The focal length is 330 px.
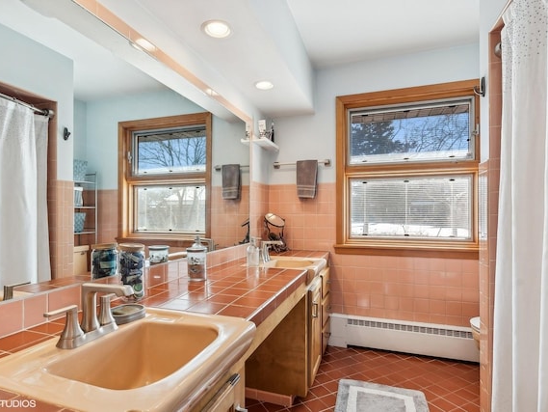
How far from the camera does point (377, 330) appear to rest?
2.93 metres

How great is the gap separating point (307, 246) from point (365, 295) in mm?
677

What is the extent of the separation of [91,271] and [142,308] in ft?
1.10

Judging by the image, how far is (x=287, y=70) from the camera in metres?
2.23

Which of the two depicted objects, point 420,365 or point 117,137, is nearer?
point 117,137

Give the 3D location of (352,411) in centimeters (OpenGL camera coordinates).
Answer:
(48, -126, -202)

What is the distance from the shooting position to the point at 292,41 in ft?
7.58

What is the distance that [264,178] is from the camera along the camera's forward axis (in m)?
3.17

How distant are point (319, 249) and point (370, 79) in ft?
5.32

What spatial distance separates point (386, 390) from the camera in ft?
7.40

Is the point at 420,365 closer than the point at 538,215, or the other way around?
the point at 538,215

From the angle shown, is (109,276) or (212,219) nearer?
(109,276)

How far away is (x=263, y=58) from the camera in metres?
2.03

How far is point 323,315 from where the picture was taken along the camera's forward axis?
2639 mm

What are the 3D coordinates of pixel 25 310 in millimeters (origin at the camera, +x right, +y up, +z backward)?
(-750, -314, -963)

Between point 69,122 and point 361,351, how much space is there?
2.79 m

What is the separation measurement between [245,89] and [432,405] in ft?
8.35

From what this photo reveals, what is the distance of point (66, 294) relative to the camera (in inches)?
43.3

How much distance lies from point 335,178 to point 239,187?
1.00m

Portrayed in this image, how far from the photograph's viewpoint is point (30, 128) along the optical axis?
1.03m

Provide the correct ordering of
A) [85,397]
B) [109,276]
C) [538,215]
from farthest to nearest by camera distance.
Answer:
[109,276]
[538,215]
[85,397]

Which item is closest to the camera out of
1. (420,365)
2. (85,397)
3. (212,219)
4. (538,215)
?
(85,397)

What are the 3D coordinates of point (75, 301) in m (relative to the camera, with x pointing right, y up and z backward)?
(-0.70, -0.33, -1.12)
